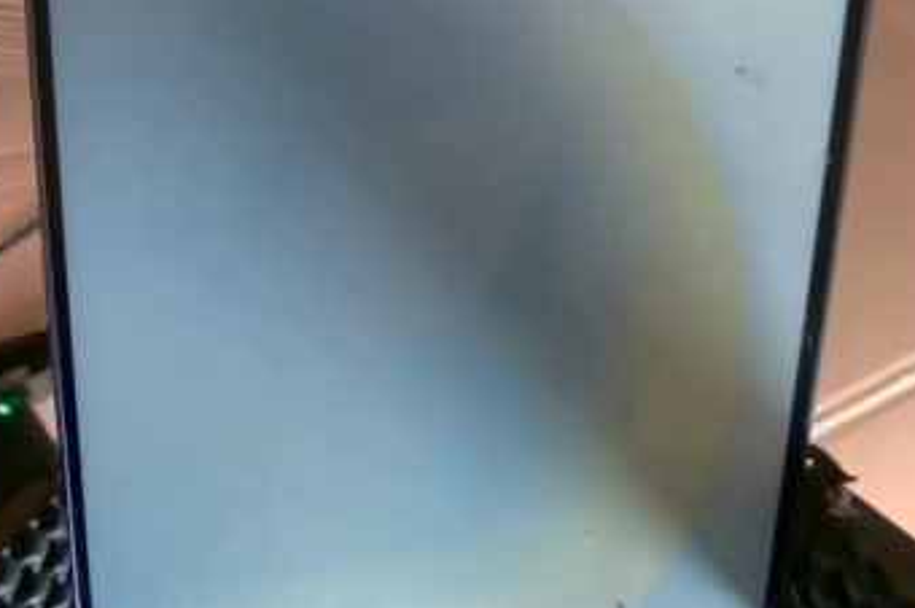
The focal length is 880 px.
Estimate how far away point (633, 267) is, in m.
0.080
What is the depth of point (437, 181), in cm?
7.9
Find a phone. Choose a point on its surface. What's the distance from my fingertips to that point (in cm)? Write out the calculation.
Where the fingertips would meet: pixel (383, 529), depth ≈ 9.5 cm
Phone: pixel (418, 273), depth ≈ 8.1 cm
Forward = object depth - fingertip depth = 8.1 - 9.5 = -1.4 cm
Right of the fingertips ≈ 0.3 cm
Down from the fingertips ≈ -2.9 cm
Total distance = √(forward² + right² + down²) = √((-1.4)² + 0.3² + (-2.9)²) = 3.2 cm
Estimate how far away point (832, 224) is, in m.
0.079
